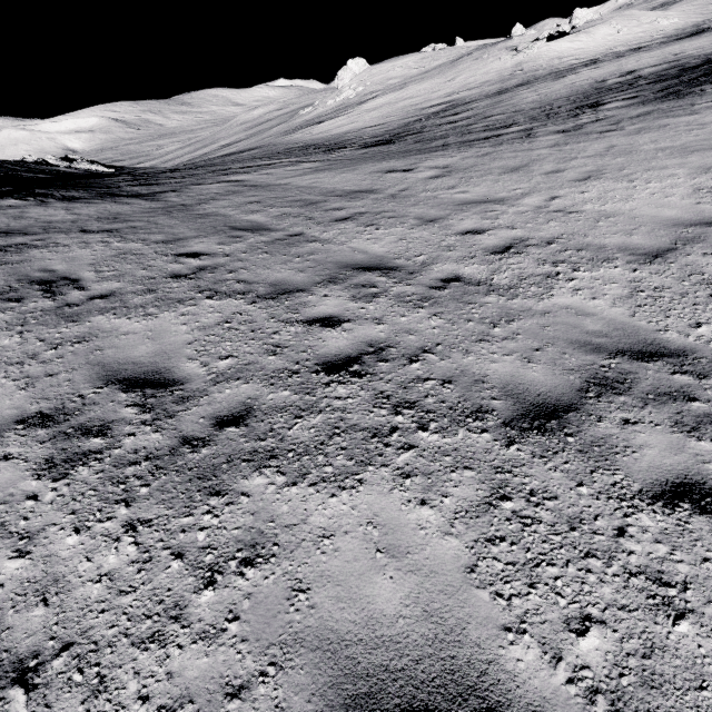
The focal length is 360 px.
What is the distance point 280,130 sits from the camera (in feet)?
148

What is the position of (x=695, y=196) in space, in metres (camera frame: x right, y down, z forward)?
(6.53, -3.07, 6.84)

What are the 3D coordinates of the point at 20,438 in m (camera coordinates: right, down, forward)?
(-3.35, 0.83, 3.55)

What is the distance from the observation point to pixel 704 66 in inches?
595

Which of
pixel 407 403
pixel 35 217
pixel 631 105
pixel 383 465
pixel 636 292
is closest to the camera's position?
pixel 383 465

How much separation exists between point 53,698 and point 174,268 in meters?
6.30

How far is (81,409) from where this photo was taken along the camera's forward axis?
12.6ft

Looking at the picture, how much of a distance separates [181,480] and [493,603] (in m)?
2.57

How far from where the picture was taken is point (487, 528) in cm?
261

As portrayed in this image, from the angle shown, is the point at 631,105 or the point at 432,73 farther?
the point at 432,73

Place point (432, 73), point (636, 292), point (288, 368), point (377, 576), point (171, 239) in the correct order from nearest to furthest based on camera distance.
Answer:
point (377, 576) → point (288, 368) → point (636, 292) → point (171, 239) → point (432, 73)

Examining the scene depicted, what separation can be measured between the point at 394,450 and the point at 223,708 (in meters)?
1.98

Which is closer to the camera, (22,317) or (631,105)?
(22,317)

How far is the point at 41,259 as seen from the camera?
727cm

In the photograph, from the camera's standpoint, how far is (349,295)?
5.66m

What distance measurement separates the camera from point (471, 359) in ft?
13.7

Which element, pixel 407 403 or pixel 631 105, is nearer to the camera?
pixel 407 403

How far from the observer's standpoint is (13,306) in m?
5.72

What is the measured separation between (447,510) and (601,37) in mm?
46433

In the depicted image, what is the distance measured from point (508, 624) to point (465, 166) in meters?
12.2

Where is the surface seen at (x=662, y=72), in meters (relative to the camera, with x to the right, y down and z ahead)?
(14.46, -13.36, 16.80)

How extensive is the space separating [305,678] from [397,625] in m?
0.60

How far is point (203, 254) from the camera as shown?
24.4 ft
